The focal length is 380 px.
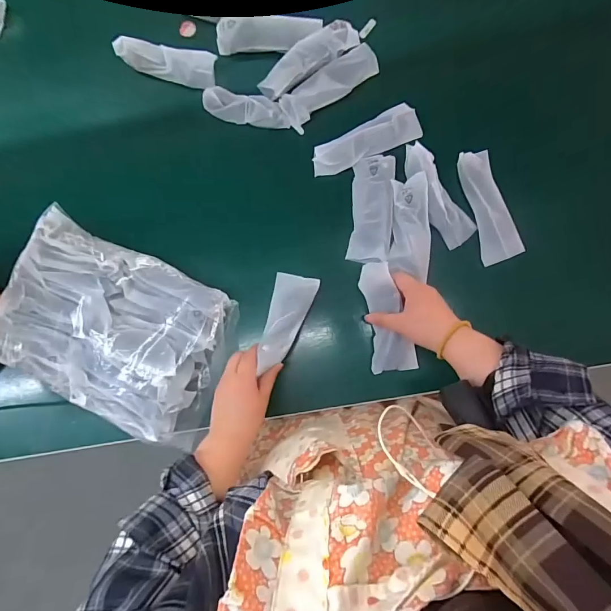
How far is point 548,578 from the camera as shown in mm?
148

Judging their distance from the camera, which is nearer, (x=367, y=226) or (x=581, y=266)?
(x=367, y=226)

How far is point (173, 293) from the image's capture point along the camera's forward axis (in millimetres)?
494

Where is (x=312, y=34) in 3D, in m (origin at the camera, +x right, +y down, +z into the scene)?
(0.010, -0.366, 0.509)

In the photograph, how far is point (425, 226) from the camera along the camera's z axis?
50.0 cm

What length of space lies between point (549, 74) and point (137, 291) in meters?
0.829

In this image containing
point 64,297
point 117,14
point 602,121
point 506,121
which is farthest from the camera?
point 117,14

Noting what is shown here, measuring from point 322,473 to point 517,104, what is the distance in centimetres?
83.4

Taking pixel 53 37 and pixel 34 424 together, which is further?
pixel 53 37

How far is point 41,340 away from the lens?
482mm

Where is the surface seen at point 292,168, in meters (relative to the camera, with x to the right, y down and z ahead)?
(-0.025, -0.271, 0.750)

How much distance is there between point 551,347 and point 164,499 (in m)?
0.935

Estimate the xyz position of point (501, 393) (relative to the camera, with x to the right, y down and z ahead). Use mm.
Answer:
(186, 83, 358)

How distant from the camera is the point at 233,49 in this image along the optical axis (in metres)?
0.539

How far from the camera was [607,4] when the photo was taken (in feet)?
1.964

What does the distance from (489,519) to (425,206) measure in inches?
16.00

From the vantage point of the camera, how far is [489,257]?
494mm

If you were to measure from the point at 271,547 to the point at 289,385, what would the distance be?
357 millimetres

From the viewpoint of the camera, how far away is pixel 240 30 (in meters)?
0.526

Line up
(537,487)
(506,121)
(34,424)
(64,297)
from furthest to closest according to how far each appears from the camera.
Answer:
(506,121), (34,424), (64,297), (537,487)

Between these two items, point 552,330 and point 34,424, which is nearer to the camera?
point 34,424

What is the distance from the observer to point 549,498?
170mm
